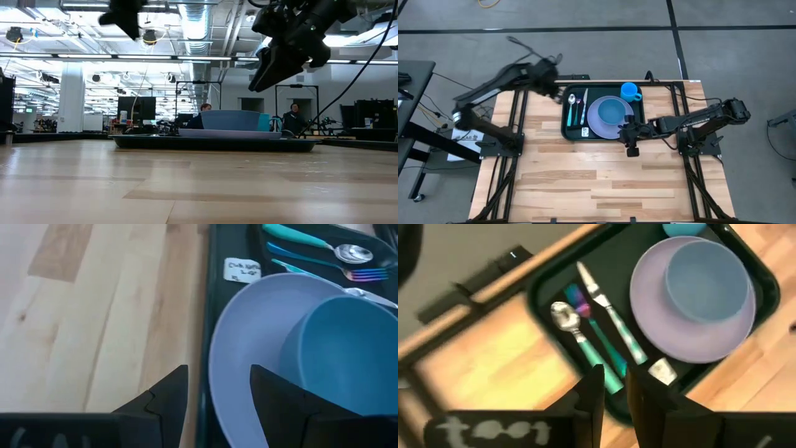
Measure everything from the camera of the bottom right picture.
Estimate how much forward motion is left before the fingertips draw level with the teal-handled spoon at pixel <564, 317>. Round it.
The teal-handled spoon at pixel <564, 317> is 28 cm ahead.
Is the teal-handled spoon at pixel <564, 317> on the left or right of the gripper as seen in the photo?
left
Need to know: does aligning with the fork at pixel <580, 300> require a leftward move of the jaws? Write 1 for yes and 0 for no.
1
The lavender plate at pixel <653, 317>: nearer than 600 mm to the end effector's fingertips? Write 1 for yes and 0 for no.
1
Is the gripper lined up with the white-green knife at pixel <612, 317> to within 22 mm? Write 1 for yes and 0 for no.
0
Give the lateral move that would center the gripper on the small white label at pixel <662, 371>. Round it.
Around 11 cm to the right.
